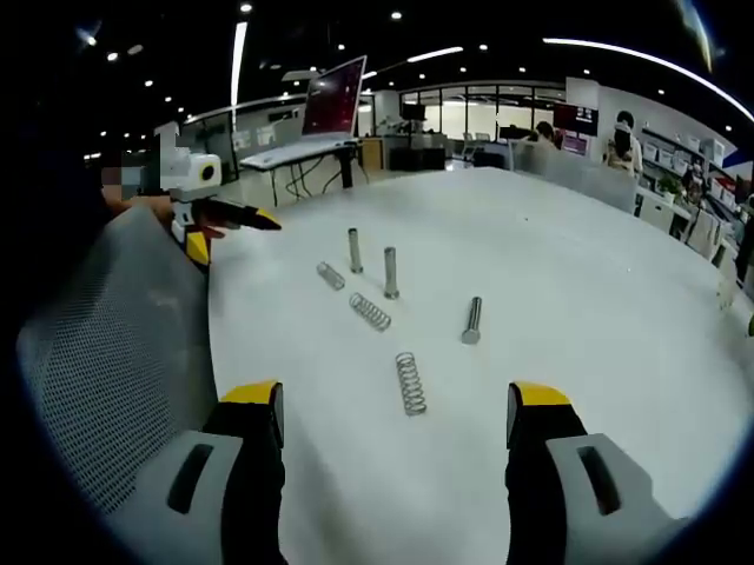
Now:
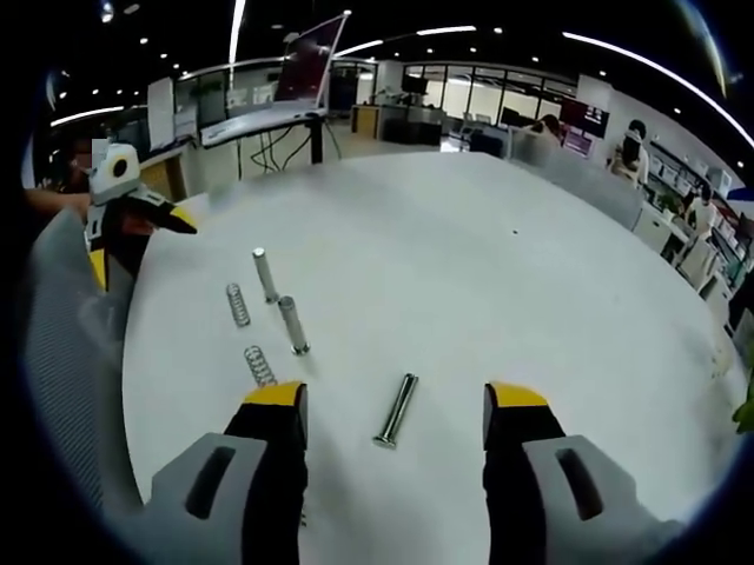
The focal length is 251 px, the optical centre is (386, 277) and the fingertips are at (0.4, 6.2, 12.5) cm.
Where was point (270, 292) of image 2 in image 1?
[357, 265]
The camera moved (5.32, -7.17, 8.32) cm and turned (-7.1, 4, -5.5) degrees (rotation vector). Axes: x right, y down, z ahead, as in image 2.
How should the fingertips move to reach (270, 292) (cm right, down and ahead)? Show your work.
Match in image 1: (357, 265)
Lens distortion: too large to triangulate
Depth by eye ≈ 22.3 cm
Right of the camera ≈ -11.2 cm
Down from the camera ≈ 1.4 cm
From the fingertips = (right, down, depth) - fingertips = (-11.2, 1.4, 22.3) - (0.4, 6.2, 12.5) = (-11.6, -4.8, 9.8) cm
Would closing now pinch that exact spot? no
